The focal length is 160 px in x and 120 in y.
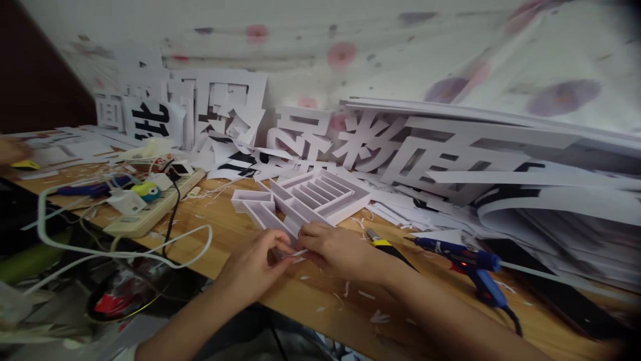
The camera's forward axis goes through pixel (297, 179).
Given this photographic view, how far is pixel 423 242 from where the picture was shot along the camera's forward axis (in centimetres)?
29.3

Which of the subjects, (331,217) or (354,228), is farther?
(354,228)

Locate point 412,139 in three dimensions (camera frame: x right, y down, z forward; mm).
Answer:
(298, -139, 411)

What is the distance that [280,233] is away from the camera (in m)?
0.21

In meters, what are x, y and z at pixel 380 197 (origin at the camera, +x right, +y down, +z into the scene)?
(0.235, 0.067, 0.452)

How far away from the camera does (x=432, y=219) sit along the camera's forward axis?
0.38 m

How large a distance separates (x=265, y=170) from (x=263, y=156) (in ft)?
0.40

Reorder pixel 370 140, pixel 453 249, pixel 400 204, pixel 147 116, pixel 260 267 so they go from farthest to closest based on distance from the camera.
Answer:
pixel 147 116, pixel 370 140, pixel 400 204, pixel 453 249, pixel 260 267

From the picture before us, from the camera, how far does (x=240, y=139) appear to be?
56.3cm

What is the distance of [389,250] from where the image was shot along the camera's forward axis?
0.30m

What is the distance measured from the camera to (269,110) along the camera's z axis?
58.8 cm

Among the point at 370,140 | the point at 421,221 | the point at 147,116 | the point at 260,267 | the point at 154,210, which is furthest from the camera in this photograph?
the point at 147,116

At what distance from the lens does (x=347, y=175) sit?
1.847 ft

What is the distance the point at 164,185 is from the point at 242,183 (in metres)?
0.19

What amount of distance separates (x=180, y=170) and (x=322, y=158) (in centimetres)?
51.3

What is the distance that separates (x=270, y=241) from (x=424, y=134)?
1.708 feet

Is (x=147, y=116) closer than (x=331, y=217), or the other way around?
(x=331, y=217)

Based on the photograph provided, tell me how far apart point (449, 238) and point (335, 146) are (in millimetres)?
478

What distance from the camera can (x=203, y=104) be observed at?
62.4cm

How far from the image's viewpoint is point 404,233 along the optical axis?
0.35 m

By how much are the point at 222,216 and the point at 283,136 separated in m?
0.43

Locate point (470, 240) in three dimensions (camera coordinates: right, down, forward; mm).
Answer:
(366, 168, 336)

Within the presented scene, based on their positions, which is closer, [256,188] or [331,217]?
[331,217]
